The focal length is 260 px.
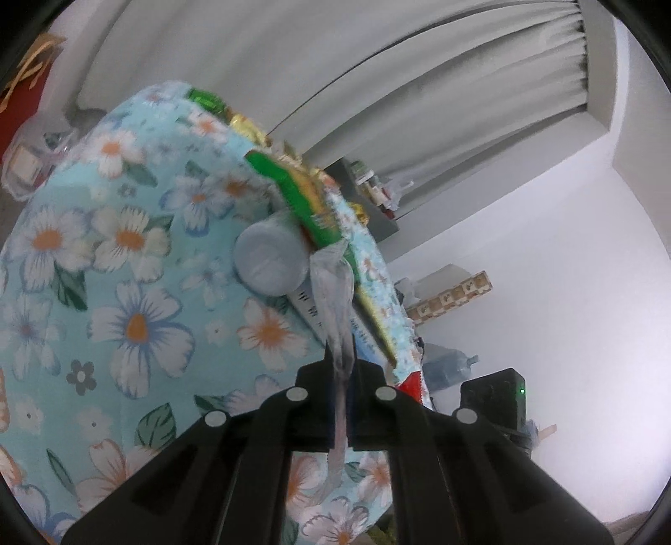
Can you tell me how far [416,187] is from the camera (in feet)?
5.39

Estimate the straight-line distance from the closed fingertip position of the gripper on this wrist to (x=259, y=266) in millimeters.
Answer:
93

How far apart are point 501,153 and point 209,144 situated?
1.81m

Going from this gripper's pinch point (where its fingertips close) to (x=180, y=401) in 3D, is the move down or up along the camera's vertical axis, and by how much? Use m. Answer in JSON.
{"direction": "down", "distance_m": 0.029}

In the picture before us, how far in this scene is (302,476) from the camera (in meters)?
0.14

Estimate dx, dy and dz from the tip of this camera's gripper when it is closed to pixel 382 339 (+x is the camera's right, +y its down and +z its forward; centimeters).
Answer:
(4.6, 2.0, 11.3)

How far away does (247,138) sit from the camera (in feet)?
1.01

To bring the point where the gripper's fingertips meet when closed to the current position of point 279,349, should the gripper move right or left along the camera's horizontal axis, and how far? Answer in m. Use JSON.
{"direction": "left", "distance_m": 0.042}

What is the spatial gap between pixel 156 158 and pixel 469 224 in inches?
66.56

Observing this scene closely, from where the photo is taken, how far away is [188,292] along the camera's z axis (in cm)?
14.8

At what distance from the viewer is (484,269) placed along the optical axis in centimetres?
174.3

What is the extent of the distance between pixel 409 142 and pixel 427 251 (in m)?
0.74

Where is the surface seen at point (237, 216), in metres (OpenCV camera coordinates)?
(-0.090, -0.061, 0.223)

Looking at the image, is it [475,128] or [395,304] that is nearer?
[395,304]

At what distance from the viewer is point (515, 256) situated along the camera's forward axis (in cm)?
161.8

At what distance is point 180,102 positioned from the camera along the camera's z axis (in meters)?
0.22

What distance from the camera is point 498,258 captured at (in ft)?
5.57

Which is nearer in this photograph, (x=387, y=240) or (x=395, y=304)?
(x=395, y=304)

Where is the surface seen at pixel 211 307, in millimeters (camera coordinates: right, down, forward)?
(-83, 17, 159)

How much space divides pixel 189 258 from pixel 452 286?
6.635 ft

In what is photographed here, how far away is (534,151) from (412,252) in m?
1.16

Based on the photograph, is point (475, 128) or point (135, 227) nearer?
point (135, 227)

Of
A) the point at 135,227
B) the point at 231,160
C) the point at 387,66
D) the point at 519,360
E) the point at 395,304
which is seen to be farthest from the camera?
the point at 519,360

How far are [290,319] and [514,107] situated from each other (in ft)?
5.76

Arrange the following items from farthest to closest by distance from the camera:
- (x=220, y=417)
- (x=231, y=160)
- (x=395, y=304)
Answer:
(x=395, y=304) → (x=231, y=160) → (x=220, y=417)

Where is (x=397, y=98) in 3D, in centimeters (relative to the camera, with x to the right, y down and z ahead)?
(26.9, -79.8, 89.0)

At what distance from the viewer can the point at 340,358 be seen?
0.10m
